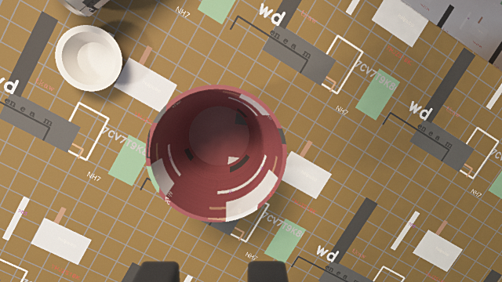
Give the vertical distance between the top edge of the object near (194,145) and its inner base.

8 cm

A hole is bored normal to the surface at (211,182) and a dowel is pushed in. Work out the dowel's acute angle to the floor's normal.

78 deg

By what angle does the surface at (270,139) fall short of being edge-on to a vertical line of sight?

11 deg

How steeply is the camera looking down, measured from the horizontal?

79 deg

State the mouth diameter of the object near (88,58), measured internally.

4 cm

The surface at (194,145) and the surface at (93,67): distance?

11 cm

